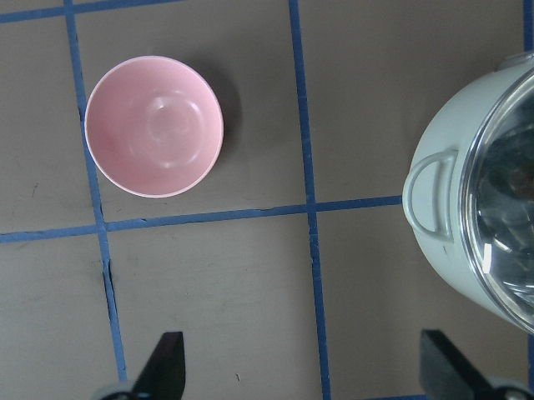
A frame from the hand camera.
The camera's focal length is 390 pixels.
In the wrist cam view, is the pot @ (x=468, y=193) up or down from where the gripper points, and by how much, in inches? You need 1.9 in up.
Along the approach axis only, how far from the fingertips to the pot @ (x=468, y=193), in inches? Around 5.2 in forward.
how much left or right till im lined up with the pot @ (x=468, y=193)
Give it in inches. Approximately 5.4 in right.
